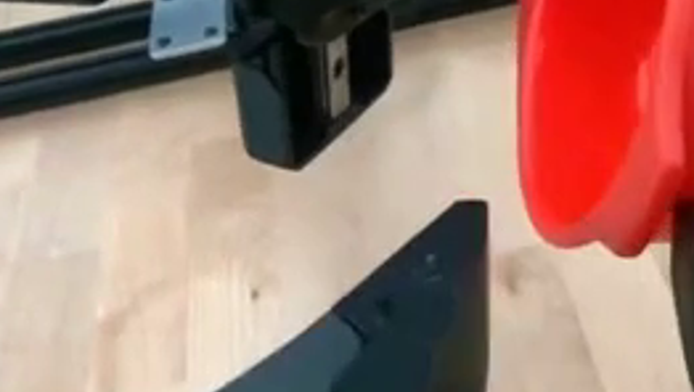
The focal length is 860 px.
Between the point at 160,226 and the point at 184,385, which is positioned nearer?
the point at 184,385

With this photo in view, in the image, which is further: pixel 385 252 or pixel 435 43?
pixel 435 43

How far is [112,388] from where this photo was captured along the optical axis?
1.467 feet

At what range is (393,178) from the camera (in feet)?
1.630

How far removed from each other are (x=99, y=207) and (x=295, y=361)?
1.582ft

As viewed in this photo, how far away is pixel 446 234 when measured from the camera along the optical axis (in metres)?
0.095

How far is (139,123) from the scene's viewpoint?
0.576 m

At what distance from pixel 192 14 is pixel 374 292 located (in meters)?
0.551

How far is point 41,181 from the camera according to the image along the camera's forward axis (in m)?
0.558

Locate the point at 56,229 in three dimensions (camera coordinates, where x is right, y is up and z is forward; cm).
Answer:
(-16.0, -1.7, 52.8)

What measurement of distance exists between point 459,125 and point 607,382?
0.615 ft

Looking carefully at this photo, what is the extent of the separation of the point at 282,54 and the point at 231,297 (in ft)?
0.870

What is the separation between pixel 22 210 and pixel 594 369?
34.4cm

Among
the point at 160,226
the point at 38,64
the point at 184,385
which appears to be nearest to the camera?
the point at 184,385

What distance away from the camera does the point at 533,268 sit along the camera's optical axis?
1.425 ft

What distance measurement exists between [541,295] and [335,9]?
25.8 cm

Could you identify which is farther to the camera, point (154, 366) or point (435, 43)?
point (435, 43)

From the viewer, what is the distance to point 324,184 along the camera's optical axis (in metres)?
0.505

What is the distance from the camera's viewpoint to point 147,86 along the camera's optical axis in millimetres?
600

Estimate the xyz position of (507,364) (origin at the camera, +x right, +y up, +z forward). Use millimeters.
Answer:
(76, -78, 403)

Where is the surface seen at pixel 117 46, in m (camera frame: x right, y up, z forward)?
(-0.153, 0.104, 0.615)

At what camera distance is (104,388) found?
448 millimetres

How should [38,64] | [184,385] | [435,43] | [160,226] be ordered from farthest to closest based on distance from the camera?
[38,64] > [435,43] > [160,226] > [184,385]
